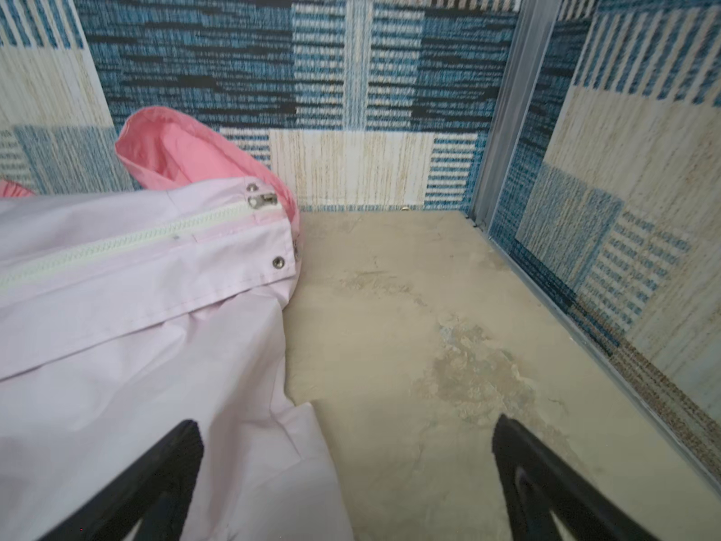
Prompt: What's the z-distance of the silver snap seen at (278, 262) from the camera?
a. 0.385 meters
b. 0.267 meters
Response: b.

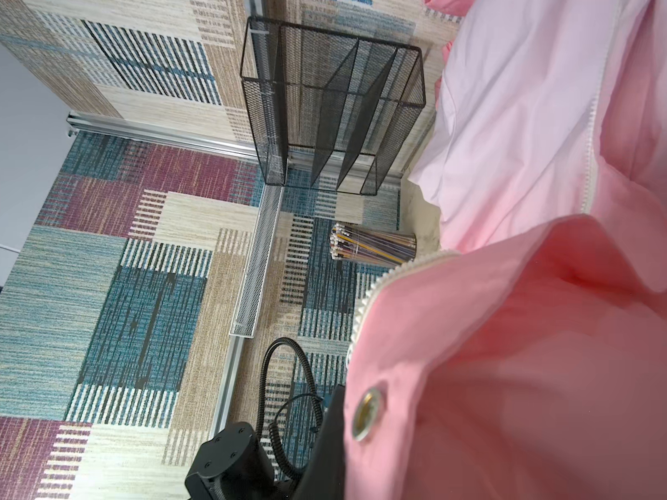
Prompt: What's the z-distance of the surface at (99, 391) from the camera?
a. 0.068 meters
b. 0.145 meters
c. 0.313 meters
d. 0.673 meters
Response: d.

